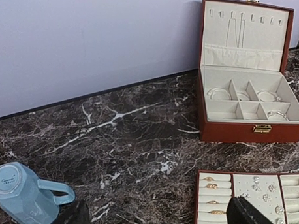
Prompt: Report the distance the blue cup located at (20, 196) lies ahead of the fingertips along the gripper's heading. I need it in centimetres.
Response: 9.5 centimetres

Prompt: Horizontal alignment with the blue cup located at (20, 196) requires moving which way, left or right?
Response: left

